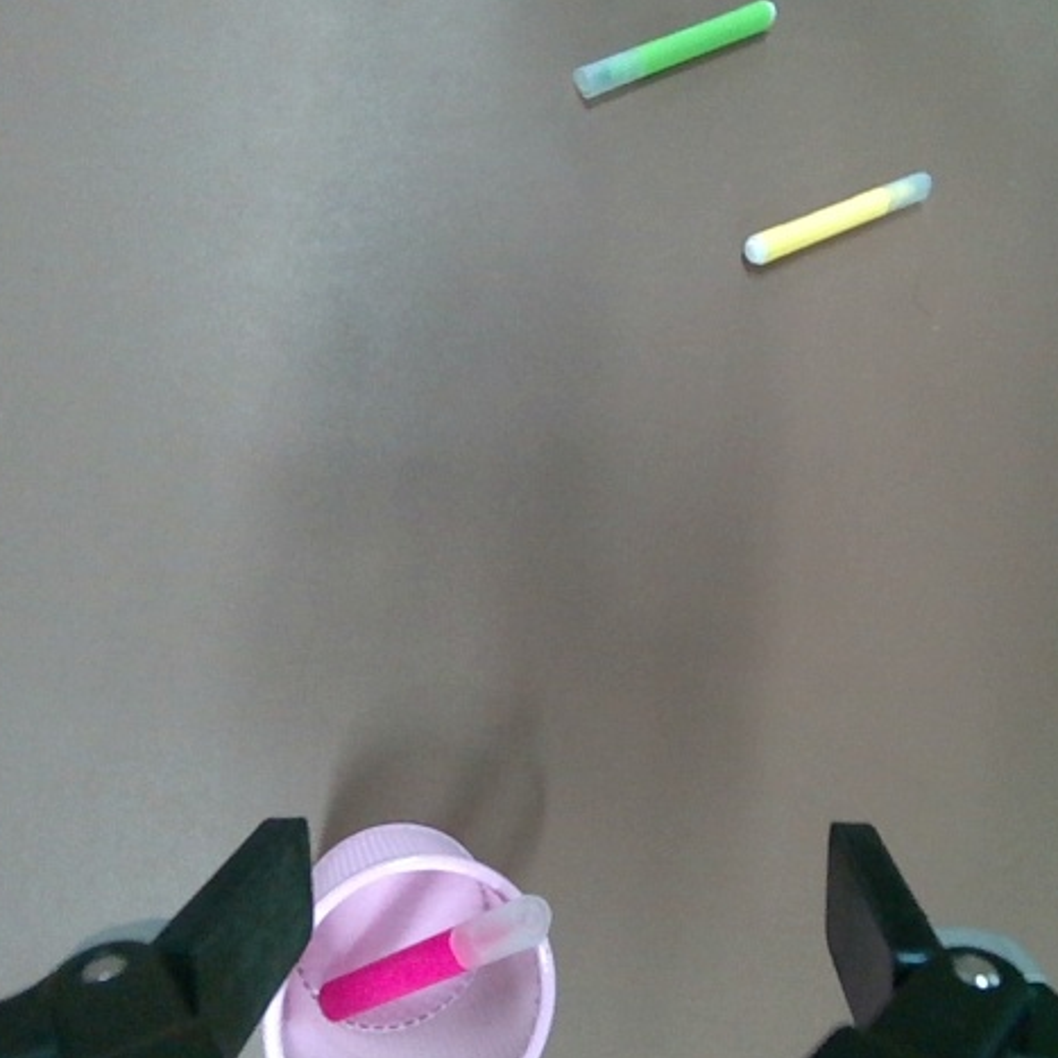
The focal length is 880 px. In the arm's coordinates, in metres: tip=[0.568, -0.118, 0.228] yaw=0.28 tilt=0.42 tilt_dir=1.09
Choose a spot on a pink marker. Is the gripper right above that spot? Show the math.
Pink marker: at (510, 929)
Going straight down, the gripper lands at: (448, 790)
Error right in the picture ≈ 0.010 m
Error up in the picture ≈ -0.037 m
Picture right, in the arm's axes = (cos(yaw), sin(yaw)) = (cos(0.28), sin(0.28)) = (0.961, 0.276)
Picture up, in the arm's axes = (-sin(yaw), cos(yaw)) = (-0.276, 0.961)
Move = error right × picture right + error up × picture up = 0.010 × (0.961, 0.276) + (-0.037) × (-0.276, 0.961) = (0.020, -0.033) m
Target = tip + move = (0.568, -0.118) + (0.020, -0.033) = (0.588, -0.151) m
Distance to move = √(0.020² + (-0.033)²) = 0.039 m
Lined up (within 0.02 m)? 0.039 ≥ 0.02, so no
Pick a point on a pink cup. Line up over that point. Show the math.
Pink cup: at (445, 1025)
Going straight down, the gripper lands at: (448, 790)
Error right in the picture ≈ 0.000 m
Error up in the picture ≈ -0.088 m
Picture right, in the arm's axes = (cos(yaw), sin(yaw)) = (cos(0.28), sin(0.28)) = (0.961, 0.276)
Picture up, in the arm's axes = (-sin(yaw), cos(yaw)) = (-0.276, 0.961)
Move = error right × picture right + error up × picture up = 0.000 × (0.961, 0.276) + (-0.088) × (-0.276, 0.961) = (0.024, -0.085) m
Target = tip + move = (0.568, -0.118) + (0.024, -0.085) = (0.592, -0.203) m
Distance to move = √(0.024² + (-0.085)²) = 0.088 m
Lined up before moving (within 0.02 m)? 0.088 ≥ 0.02, so no
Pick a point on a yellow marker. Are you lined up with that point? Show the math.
Yellow marker: at (873, 205)
Going straight down, the gripper lands at: (448, 790)
Error right in the picture ≈ 0.227 m
Error up in the picture ≈ 0.311 m
Picture right, in the arm's axes = (cos(yaw), sin(yaw)) = (cos(0.28), sin(0.28)) = (0.961, 0.276)
Picture up, in the arm's axes = (-sin(yaw), cos(yaw)) = (-0.276, 0.961)
Move = error right × picture right + error up × picture up = 0.227 × (0.961, 0.276) + 0.311 × (-0.276, 0.961) = (0.132, 0.362) m
Target = tip + move = (0.568, -0.118) + (0.132, 0.362) = (0.700, 0.244) m
Distance to move = √(0.132² + 0.362²) = 0.385 m
Lined up (within 0.02 m)? 0.385 ≥ 0.02, so no
